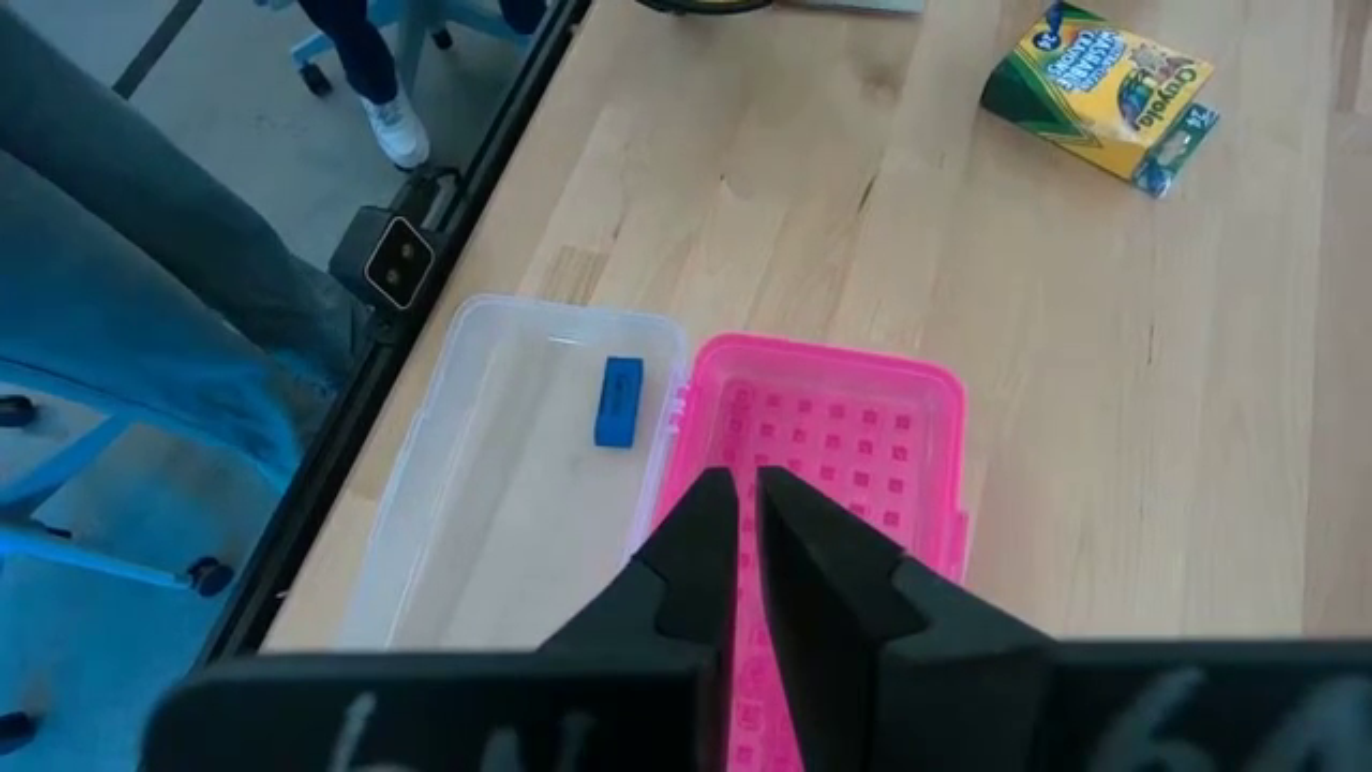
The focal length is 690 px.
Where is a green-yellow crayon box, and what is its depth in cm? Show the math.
Position in the image: (1094, 86)
Opposite edges: (1016, 45), (1201, 139)
Apparent size = sqrt((1201 - 1016)**2 + (139 - 45)**2) = 208 px
True size ~ 12.1 cm
Distance = focal length * true size / apparent size = 690 * 12.1 / 208 = 40.1 cm
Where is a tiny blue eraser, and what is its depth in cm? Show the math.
Position in the image: (622, 387)
Opposite edges: (612, 448), (625, 359)
Apparent size = sqrt((625 - 612)**2 + (448 - 359)**2) = 90 px
True size ~ 5.0 cm
Distance = focal length * true size / apparent size = 690 * 5.0 / 90 = 38.3 cm
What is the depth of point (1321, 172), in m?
0.385
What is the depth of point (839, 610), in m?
0.069
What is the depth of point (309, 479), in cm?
39.1
